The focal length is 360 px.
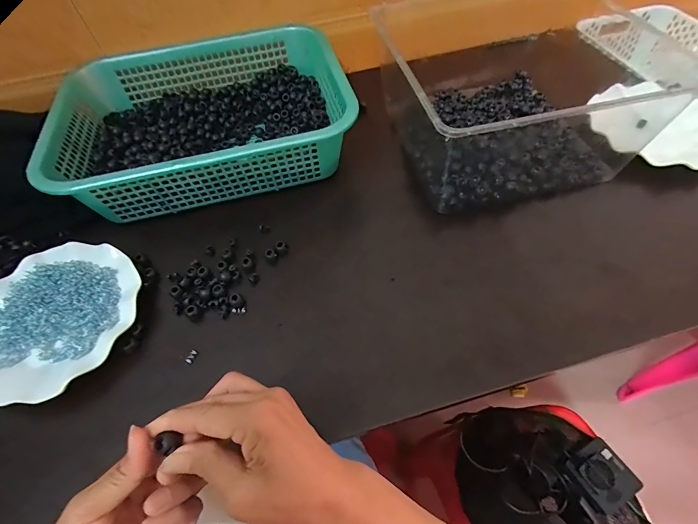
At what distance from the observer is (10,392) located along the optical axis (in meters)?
0.340

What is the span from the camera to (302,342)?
0.387 meters

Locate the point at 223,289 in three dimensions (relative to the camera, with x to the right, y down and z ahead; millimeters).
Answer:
(-143, 31, 408)

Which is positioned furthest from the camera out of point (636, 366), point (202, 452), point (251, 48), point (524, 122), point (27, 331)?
point (636, 366)

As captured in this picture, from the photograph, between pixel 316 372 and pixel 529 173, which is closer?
pixel 316 372

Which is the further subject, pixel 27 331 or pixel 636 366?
pixel 636 366

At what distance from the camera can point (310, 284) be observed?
41.9cm

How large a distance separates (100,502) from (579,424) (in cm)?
64.9

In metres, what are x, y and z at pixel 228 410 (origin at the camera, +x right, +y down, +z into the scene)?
(-0.078, 0.096, 0.231)

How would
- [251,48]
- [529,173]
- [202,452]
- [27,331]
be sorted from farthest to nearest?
[251,48] → [529,173] → [27,331] → [202,452]

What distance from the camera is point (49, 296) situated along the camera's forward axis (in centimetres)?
39.2

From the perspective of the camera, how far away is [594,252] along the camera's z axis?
1.455 ft

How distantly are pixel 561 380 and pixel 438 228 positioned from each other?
0.815 m

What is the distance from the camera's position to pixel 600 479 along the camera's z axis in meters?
0.504

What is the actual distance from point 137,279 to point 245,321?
133 millimetres

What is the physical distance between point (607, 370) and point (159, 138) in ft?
3.981

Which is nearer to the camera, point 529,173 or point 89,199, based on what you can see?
point 89,199

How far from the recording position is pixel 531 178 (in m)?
0.463

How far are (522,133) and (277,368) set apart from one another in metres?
0.450

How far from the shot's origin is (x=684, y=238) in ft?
1.438

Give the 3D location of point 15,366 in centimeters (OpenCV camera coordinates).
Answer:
(-34.0, 10.6, 36.4)

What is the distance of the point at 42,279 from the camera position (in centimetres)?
39.9

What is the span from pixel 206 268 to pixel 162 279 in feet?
0.187
